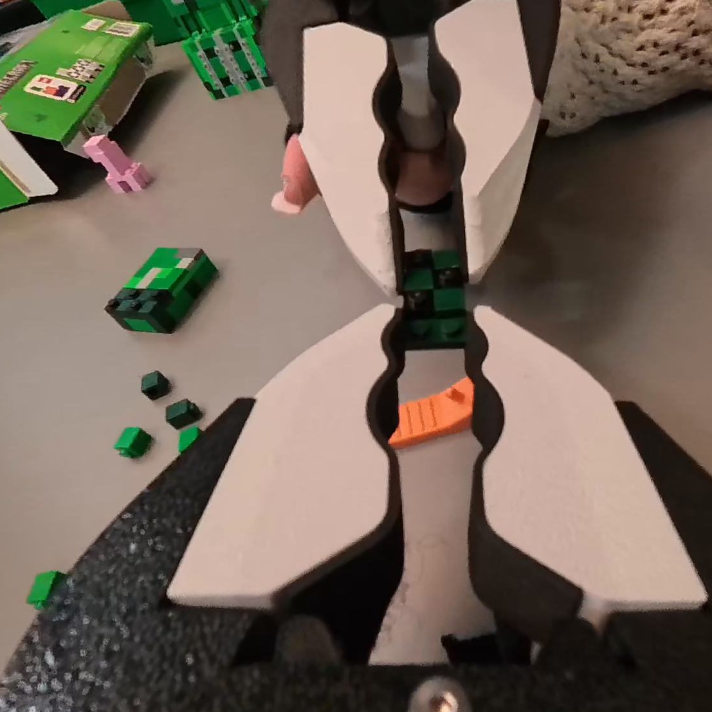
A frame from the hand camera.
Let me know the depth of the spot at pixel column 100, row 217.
40.8 cm
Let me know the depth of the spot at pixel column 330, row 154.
14.8 cm
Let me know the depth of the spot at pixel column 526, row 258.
22.8 cm
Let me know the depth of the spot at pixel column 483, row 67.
14.5 cm
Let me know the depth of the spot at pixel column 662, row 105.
27.2 cm
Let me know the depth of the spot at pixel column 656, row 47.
24.1 cm
